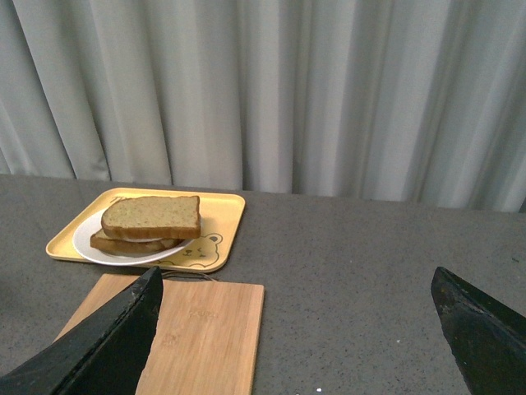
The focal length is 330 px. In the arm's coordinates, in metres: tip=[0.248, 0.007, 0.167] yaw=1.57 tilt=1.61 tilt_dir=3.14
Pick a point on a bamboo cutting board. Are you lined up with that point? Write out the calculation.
Bamboo cutting board: at (205, 341)
Where the gripper would land if lowered vertically: below the image
Offset right in the image: about -0.082 m
Offset up in the image: about 0.180 m
Image right, in the arm's axes = (cos(yaw), sin(yaw)) = (cos(1.57), sin(1.57)) = (0.001, 1.000)
Image up, in the arm's axes = (-sin(yaw), cos(yaw)) = (-1.000, 0.001)
Move = offset right * image right + offset up * image up = -0.082 * (0.001, 1.000) + 0.180 * (-1.000, 0.001) = (-0.180, -0.082) m
New position = tip + move = (0.248, 0.007) + (-0.180, -0.082) = (0.068, -0.075) m
Length of the move = sqrt((-0.180)^2 + (-0.082)^2) = 0.198 m
Lined up (within 0.02 m)? 0.198 >= 0.02, so no
